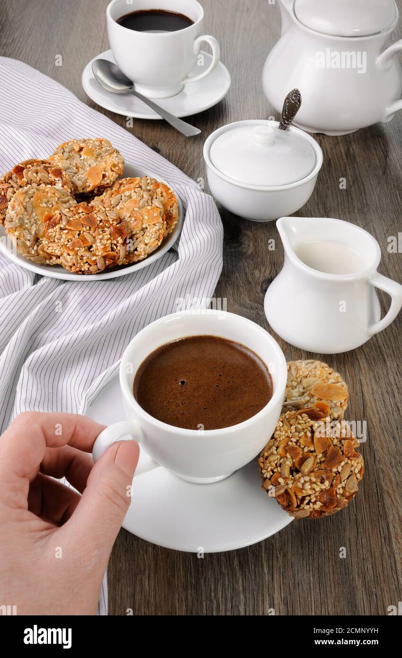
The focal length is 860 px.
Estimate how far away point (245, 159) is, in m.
0.69
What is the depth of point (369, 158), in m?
0.82
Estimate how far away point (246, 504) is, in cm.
52.7
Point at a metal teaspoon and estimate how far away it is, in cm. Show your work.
Position in the image: (128, 85)
Opposite edges: (92, 63), (199, 134)
Apparent size = √((199 - 92)² + (134 - 63)²) = 128 px
True size ≈ 12.9 cm
Depth = focal length · true size / apparent size = 860 · 12.9 / 128 = 86.7 cm
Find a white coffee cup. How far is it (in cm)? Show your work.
Position in the image: (194, 443)
Opposite edges: (164, 465), (243, 318)
Apparent size = √((243 - 164)² + (465 - 318)²) = 167 px
True size ≈ 9.9 cm
Depth = focal length · true size / apparent size = 860 · 9.9 / 167 = 51.0 cm
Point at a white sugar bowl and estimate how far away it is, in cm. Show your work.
Position in the image: (262, 168)
Opposite edges: (205, 160), (317, 175)
Apparent size = √((317 - 205)² + (175 - 160)²) = 113 px
True size ≈ 9.1 cm
Depth = focal length · true size / apparent size = 860 · 9.1 / 113 = 69.3 cm
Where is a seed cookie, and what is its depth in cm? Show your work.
Position in the image: (311, 464)
Opposite edges: (300, 410), (320, 515)
Apparent size = √((320 - 300)² + (515 - 410)²) = 107 px
True size ≈ 6.6 cm
Depth = focal length · true size / apparent size = 860 · 6.6 / 107 = 53.0 cm
